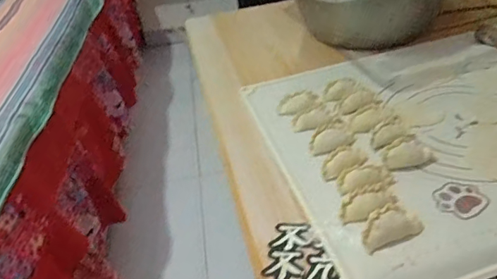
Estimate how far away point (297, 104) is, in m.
0.588
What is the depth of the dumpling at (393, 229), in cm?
41.5
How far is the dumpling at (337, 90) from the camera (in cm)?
61.3
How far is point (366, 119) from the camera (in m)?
0.550
